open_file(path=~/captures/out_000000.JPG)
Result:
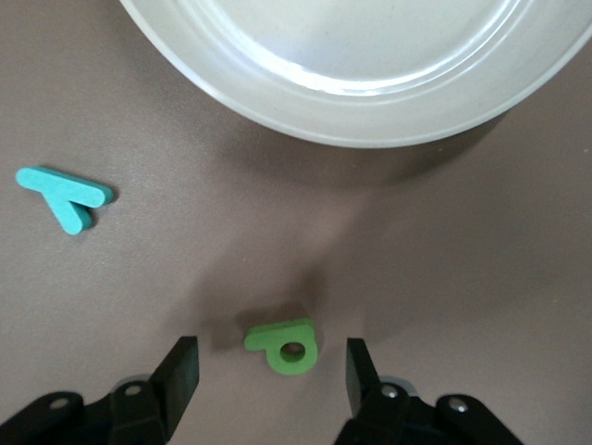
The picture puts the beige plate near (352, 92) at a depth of 0.145 m.
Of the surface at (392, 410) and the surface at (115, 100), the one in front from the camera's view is the surface at (392, 410).
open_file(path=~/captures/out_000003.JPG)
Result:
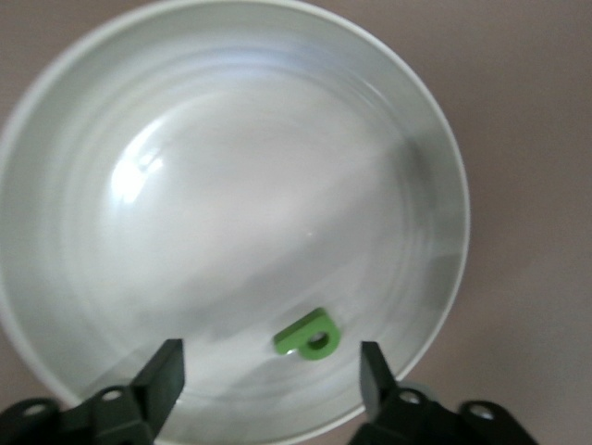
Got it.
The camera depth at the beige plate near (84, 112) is 0.135 m.
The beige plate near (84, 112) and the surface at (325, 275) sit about 0.127 m from each other.
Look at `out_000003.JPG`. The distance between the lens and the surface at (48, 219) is 0.143 m.
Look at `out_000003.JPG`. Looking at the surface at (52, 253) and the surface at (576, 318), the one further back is the surface at (576, 318).
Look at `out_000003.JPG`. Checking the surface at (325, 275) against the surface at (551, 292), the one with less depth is the surface at (325, 275).
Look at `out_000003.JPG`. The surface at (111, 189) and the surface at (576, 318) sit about 0.278 m from each other.
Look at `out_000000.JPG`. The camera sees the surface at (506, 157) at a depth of 0.159 m.
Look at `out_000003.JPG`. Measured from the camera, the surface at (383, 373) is 0.123 m away.
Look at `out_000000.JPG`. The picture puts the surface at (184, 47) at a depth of 0.125 m.
